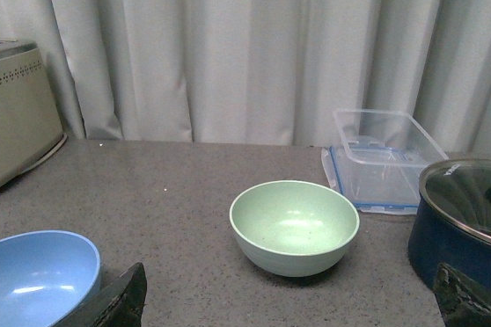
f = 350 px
Horizontal alignment with the dark blue pot at <455, 252> requires moving which way, left or right?
Answer: right
Suppose you drive the end effector forward by 10cm. Would you still come up short of the dark blue pot at <455, 252>?
Answer: yes
